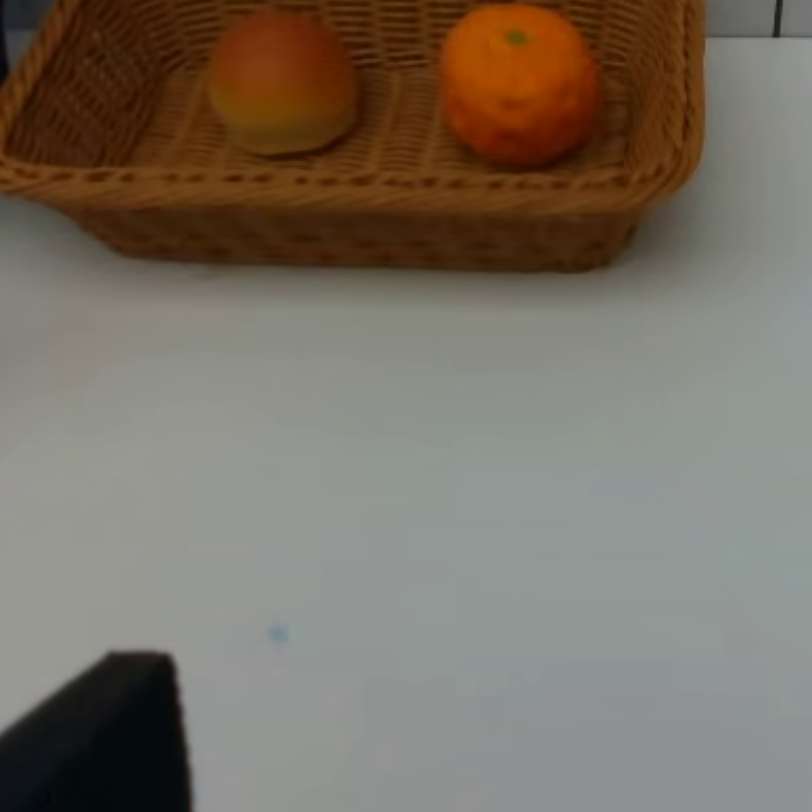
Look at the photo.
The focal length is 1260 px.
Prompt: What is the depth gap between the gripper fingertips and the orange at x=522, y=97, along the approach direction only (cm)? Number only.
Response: 44.5

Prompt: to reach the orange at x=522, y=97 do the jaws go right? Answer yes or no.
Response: No

